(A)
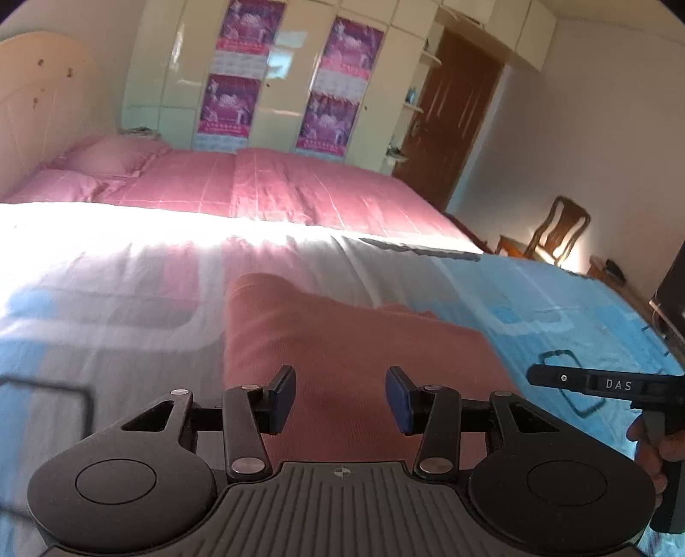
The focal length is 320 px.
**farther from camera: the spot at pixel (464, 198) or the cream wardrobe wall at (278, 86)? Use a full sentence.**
Comparing how far the spot at pixel (464, 198) and the cream wardrobe wall at (278, 86) are from the camera, the farther is the spot at pixel (464, 198).

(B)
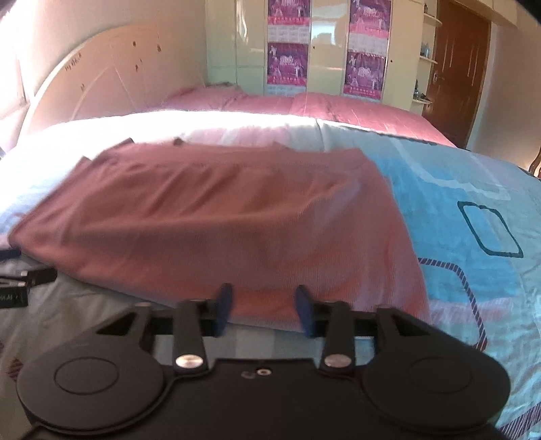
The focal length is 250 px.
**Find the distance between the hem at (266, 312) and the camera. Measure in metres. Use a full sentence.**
The distance from the camera to the hem at (266, 312) comes out to 0.19 m.

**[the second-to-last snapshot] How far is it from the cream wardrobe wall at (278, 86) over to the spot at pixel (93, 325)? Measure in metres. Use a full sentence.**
The spot at pixel (93, 325) lies at a distance from the cream wardrobe wall at (278, 86) of about 2.22 m.

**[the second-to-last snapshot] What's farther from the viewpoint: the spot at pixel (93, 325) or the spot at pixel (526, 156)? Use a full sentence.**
Depth comparison of the spot at pixel (93, 325) and the spot at pixel (526, 156): the farther is the spot at pixel (526, 156).

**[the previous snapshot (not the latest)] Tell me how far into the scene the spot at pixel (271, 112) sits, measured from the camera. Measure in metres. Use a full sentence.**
Seen from the camera, the spot at pixel (271, 112) lies at a depth of 1.96 m.

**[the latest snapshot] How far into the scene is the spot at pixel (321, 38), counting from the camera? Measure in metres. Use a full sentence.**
From where the picture was taken, the spot at pixel (321, 38) is about 1.76 m away.

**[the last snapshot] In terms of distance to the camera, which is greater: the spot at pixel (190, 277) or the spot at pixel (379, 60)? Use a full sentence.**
Out of the spot at pixel (190, 277) and the spot at pixel (379, 60), the one further from the camera is the spot at pixel (379, 60).

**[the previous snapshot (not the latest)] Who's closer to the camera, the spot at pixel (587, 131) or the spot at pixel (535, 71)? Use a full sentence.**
Of the two, the spot at pixel (587, 131) and the spot at pixel (535, 71), the one nearest the camera is the spot at pixel (587, 131).

